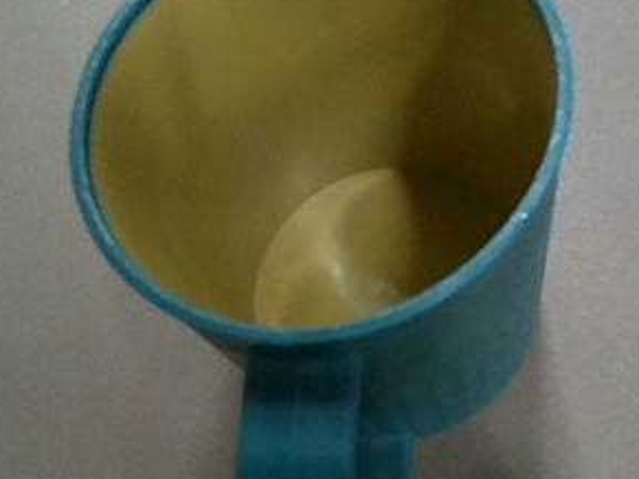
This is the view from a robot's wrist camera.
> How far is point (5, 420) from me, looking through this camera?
Its depth is about 8.9 in.
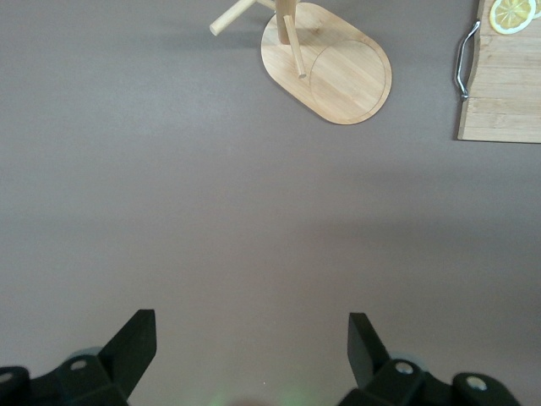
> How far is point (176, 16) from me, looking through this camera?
Its depth is about 20.2 in.
